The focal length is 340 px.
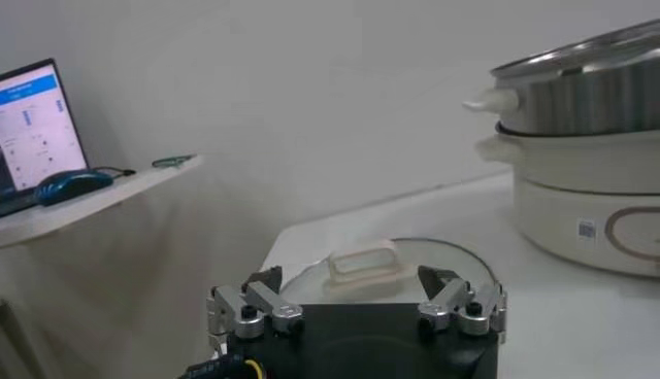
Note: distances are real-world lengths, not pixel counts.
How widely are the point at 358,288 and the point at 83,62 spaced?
75.7cm

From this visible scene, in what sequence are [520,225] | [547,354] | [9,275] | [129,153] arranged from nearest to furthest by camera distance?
1. [547,354]
2. [520,225]
3. [129,153]
4. [9,275]

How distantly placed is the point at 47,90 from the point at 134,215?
309 millimetres

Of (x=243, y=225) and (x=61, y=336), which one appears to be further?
(x=61, y=336)

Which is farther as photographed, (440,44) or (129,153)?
(129,153)

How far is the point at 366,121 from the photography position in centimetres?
70.2

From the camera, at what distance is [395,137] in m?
0.706

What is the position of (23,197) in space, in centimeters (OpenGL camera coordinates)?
(-63.6, -0.9, -68.8)

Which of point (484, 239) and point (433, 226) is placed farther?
point (433, 226)

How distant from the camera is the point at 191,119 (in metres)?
0.733

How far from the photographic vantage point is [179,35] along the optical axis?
2.256 ft

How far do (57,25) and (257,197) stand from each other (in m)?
0.548

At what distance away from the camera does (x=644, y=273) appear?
309 millimetres

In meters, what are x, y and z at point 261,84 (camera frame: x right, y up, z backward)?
(-0.149, 0.223, -0.700)

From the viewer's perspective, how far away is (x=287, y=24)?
26.13 inches

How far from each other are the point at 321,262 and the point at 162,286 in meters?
0.528

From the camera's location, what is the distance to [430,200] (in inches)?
26.30

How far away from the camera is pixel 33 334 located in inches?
36.57

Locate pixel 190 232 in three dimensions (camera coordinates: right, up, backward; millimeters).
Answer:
(-341, -94, -806)

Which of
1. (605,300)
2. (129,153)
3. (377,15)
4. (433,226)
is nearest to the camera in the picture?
(605,300)

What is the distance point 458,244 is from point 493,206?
13.2 cm

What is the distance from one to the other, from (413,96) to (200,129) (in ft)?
1.498

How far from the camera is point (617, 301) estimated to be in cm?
30.6
